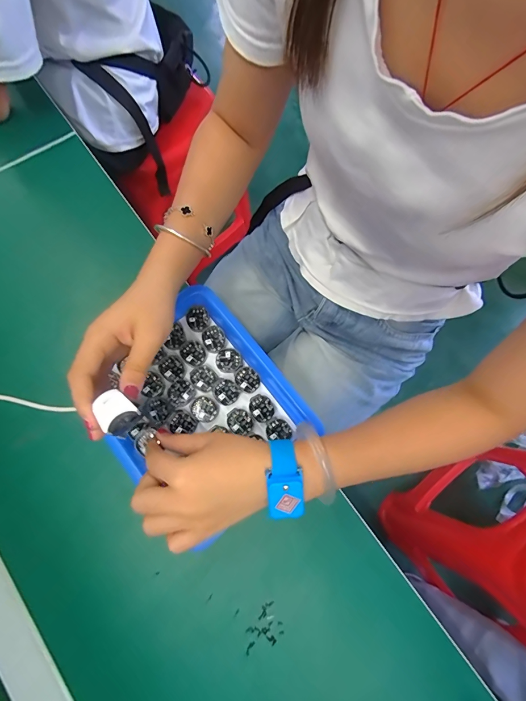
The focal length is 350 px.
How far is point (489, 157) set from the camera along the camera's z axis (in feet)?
0.600

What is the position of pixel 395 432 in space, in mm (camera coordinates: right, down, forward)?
(110, 68, 289)

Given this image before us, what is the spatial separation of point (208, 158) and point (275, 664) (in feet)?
1.574

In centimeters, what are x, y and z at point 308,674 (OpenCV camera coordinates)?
(4.1, 29.4, 31.7)

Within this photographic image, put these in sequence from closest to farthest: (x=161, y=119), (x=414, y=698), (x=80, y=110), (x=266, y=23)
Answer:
(x=266, y=23), (x=414, y=698), (x=80, y=110), (x=161, y=119)

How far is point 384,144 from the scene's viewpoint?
0.729ft

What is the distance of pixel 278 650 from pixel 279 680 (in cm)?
2.5

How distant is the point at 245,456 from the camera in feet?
0.908

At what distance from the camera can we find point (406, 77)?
7.71 inches

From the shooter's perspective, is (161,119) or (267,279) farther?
(161,119)

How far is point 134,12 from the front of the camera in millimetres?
523

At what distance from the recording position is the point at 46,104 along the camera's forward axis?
464 millimetres

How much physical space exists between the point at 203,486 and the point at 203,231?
9.18 inches

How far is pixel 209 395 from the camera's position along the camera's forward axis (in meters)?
0.372

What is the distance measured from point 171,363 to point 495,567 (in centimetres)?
69.3

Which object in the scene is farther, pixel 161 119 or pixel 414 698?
pixel 161 119

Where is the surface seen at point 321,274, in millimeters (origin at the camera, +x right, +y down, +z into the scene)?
(74, -96, 442)

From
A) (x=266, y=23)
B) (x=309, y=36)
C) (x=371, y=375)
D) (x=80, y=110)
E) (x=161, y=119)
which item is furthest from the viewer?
(x=161, y=119)

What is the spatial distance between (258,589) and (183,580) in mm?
71

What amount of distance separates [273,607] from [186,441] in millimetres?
184

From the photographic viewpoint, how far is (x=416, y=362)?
53.3 cm

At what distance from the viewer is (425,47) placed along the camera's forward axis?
0.182m

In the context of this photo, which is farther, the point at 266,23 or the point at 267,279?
the point at 267,279
